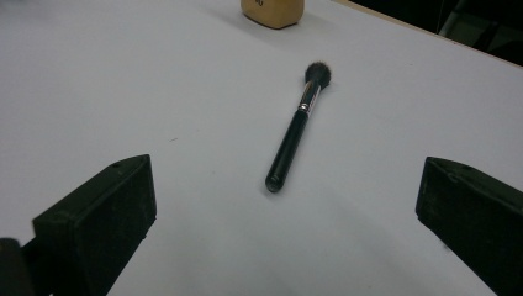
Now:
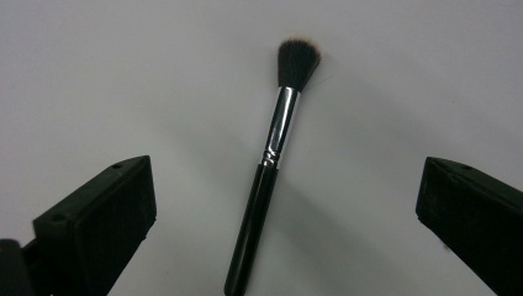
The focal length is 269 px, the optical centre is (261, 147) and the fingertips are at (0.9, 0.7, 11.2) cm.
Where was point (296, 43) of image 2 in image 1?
[320, 64]
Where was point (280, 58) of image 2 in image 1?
[308, 71]
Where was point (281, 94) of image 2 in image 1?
[310, 84]
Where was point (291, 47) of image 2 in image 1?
[317, 65]
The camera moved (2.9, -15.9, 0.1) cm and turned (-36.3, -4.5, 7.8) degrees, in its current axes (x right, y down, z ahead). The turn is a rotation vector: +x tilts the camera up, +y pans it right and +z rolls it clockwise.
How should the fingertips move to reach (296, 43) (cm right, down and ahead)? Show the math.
Match in image 1: (320, 64)
Lens distortion: small
Corrected for the turn = (320, 64) rotated by (36.3, 4.5, -7.8) degrees = (352, -241)
Shift in y = -241 − 43 = -284 px
Pixels from centre = -241 − 147 = -388 px
Depth = (focal length × move down − pixels from centre × move ahead) ÷ shift = (269 × (-15.9) − (-388) × 0.1) ÷ (-284) = (-4277.1 − (-38.8)) ÷ (-284) = -4238.3 ÷ (-284) = 14.9 cm
Right of the camera = (x − centre x) × depth ÷ focal length = (296 − 261) × 14.9 ÷ 269 = 1.9 cm
Down from the camera = (y − centre y) × depth ÷ focal length = (43 − 147) × 14.9 ÷ 269 = -5.8 cm
Offset = (right, down, depth) − fingertips = (1.9, -5.8, 14.9) − (0.9, 0.7, 11.2) = (1.0, -6.5, 3.7) cm
If I closed now, would that point be between the fingertips? no
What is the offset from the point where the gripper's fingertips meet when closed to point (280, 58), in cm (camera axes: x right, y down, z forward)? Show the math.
Match in image 1: (308, 71)
Lens distortion: small
Corrected for the turn = (308, 71) rotated by (36.3, 4.5, -7.8) degrees = (331, -218)
Shift in y = -218 − 58 = -276 px
Pixels from centre = -218 − 147 = -365 px
Depth = (focal length × move down − pixels from centre × move ahead) ÷ shift = (269 × (-15.9) − (-365) × 0.1) ÷ (-276) = (-4277.1 − (-36.5)) ÷ (-276) = -4240.6 ÷ (-276) = 15.4 cm
Right of the camera = (x − centre x) × depth ÷ focal length = (280 − 261) × 15.4 ÷ 269 = 1.1 cm
Down from the camera = (y − centre y) × depth ÷ focal length = (58 − 147) × 15.4 ÷ 269 = -5.1 cm
Offset = (right, down, depth) − fingertips = (1.1, -5.1, 15.4) − (0.9, 0.7, 11.2) = (0.2, -5.8, 4.2) cm
If I closed now, would that point be between the fingertips? no
